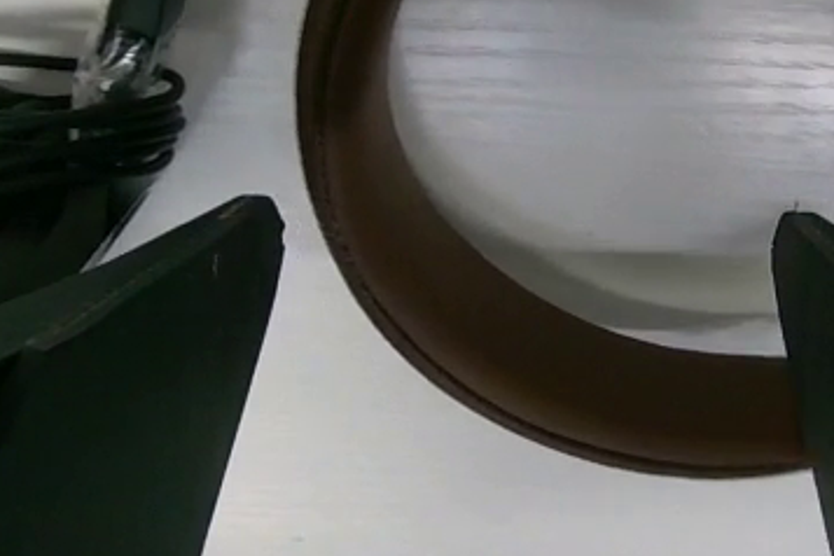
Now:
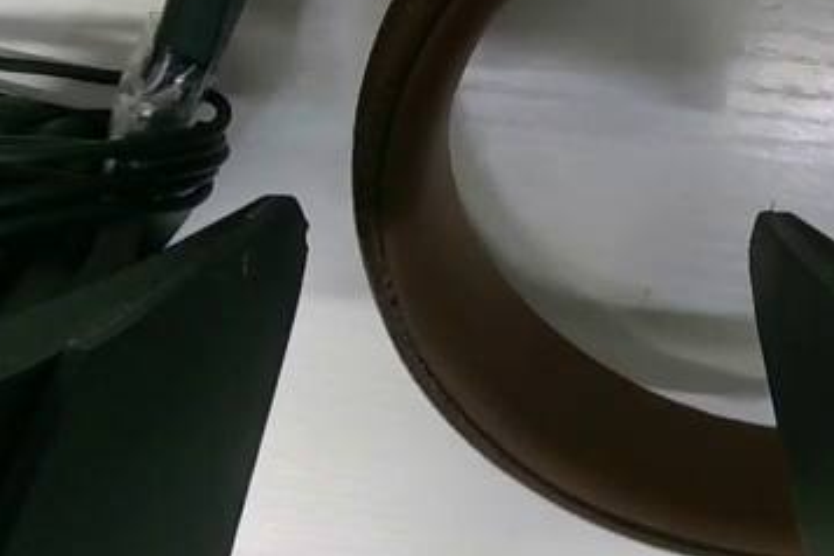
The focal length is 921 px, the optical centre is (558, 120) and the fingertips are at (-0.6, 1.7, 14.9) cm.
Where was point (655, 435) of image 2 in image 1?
[612, 366]
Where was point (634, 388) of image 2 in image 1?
[596, 330]
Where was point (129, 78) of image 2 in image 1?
[86, 57]
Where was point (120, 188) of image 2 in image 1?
[84, 155]
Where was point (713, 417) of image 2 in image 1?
[676, 350]
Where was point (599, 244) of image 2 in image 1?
[542, 189]
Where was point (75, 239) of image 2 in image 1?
[47, 203]
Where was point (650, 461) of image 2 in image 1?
[608, 390]
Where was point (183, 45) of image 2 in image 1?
[132, 21]
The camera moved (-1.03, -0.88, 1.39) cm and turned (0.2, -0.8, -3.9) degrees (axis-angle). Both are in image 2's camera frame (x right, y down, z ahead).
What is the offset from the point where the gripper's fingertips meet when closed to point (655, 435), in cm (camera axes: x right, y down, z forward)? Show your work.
Match in image 1: (612, 366)
Lens distortion: small
Corrected for the turn = (612, 366) rotated by (-0.2, 0.8, 3.9) degrees = (608, 373)
Disparity in y = 373 - 435 = -62 px
Pixels from centre = 373 - 120 = 253 px
Depth = (focal length × move down - pixels from centre × move ahead) / disparity = (921 × (-0.88) - 253 × 1.39) / (-62) = (-810.48 - 351.67) / (-62) = -1162.15 / (-62) = 18.7 cm
Right of the camera = (x - centre x) × depth / focal length = (655 - 558) × 18.7 / 921 = 2.0 cm
Down from the camera = (y - centre y) × depth / focal length = (435 - 120) × 18.7 / 921 = 6.4 cm
From the fingertips = (right, down, depth) - fingertips = (2.0, 6.4, 18.7) - (-0.6, 1.7, 14.9) = (2.6, 4.7, 3.8) cm
Would closing now pinch that exact spot? no
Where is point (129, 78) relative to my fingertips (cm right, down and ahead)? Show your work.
Match in image 1: (86, 57)
Lens distortion: small
Corrected for the turn = (86, 57) rotated by (-0.2, 0.8, 3.9) degrees = (107, 29)
Disparity in y = 29 - 78 = -49 px
Pixels from centre = 29 - 120 = -91 px
Depth = (focal length × move down - pixels from centre × move ahead) / disparity = (921 × (-0.88) - (-91) × 1.39) / (-49) = (-810.48 - (-126.49)) / (-49) = -683.99 / (-49) = 14.0 cm
Right of the camera = (x - centre x) × depth / focal length = (129 - 558) × 14.0 / 921 = -6.5 cm
Down from the camera = (y - centre y) × depth / focal length = (78 - 120) × 14.0 / 921 = -0.6 cm
From the fingertips = (right, down, depth) - fingertips = (-6.5, -0.6, 14.0) - (-0.6, 1.7, 14.9) = (-5.9, -2.3, -0.9) cm
Would closing now pinch that exact spot? no
